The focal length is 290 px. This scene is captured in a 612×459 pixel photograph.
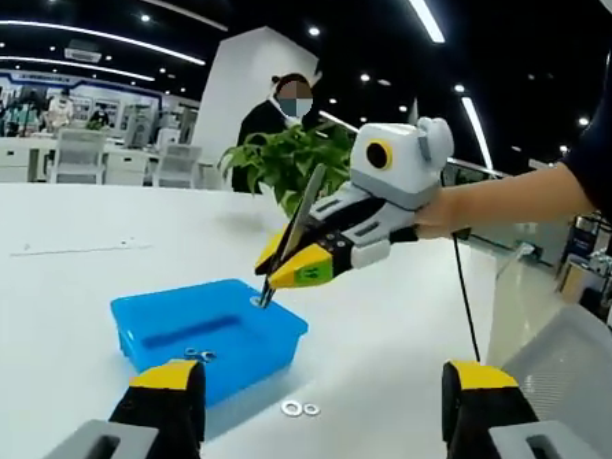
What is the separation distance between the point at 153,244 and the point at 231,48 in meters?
3.810

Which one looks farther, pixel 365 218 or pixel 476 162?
pixel 476 162

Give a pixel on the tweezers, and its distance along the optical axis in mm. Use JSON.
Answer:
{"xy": [295, 228], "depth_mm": 214}

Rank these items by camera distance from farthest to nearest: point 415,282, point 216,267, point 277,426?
1. point 415,282
2. point 216,267
3. point 277,426

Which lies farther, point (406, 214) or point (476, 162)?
point (476, 162)

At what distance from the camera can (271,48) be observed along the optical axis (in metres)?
3.086

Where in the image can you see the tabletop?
(2, 303)

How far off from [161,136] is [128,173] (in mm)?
1186

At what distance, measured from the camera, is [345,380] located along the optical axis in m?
0.281

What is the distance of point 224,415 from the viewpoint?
0.198 meters

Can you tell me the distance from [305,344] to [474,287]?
65.7 centimetres

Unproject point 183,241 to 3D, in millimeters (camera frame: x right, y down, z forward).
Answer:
(-256, 24, 565)

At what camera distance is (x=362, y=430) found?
21.0cm

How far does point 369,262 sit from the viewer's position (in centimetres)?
22.5

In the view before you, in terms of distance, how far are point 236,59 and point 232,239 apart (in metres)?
3.452

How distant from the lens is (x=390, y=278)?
2.184 feet

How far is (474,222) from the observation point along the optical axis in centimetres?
27.3

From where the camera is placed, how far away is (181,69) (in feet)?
15.126

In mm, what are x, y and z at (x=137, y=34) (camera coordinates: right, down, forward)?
(-2878, -3278, 3443)
